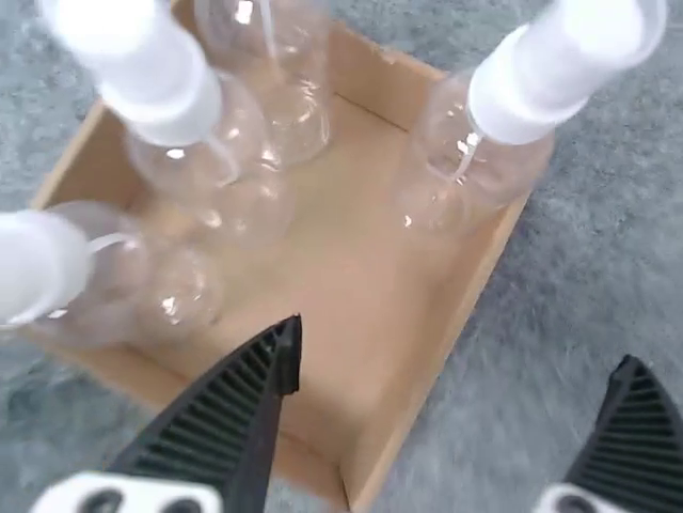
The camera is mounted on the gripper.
What's the camera depth reading for the point at 494,68? (in cm)
=> Somewhere near 11.3 cm.
Compute the depth of the point at 423,291 in camera coordinates. (in cm)
=> Roughly 22.5 cm from the viewpoint.
which is deeper the point at 367,213 or the point at 45,296
=> The point at 367,213 is deeper.
Check whether the point at 164,46 lies at a greater depth than the point at 431,277. Write 1 for yes and 0 for no.
=> 0
Tell me how far into the scene the point at 9,75 sits, measured from the camera. (in cm)
=> Close to 23.8 cm.
Kindly provide the distance between the point at 431,277 and the point at 164,46. (in cm)
=> Close to 15.8 cm.
